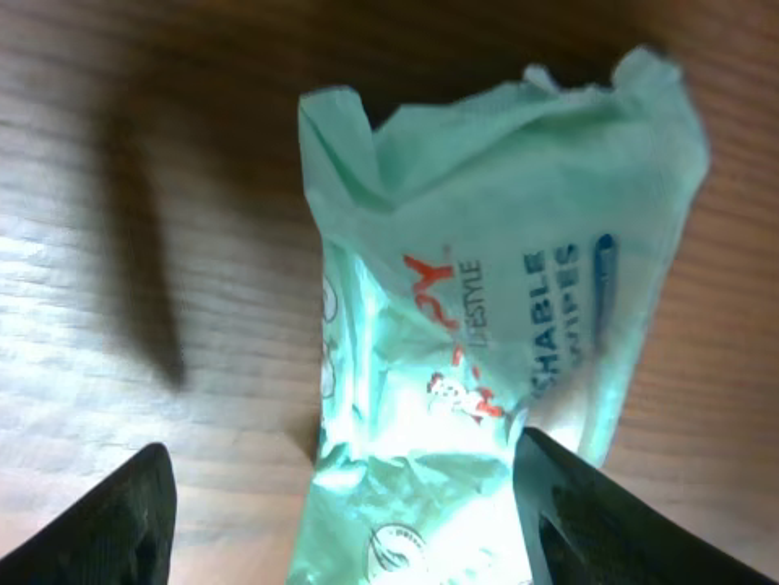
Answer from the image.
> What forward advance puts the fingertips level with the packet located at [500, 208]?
2 cm
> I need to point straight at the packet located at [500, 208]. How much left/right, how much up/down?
3 cm right, 5 cm up
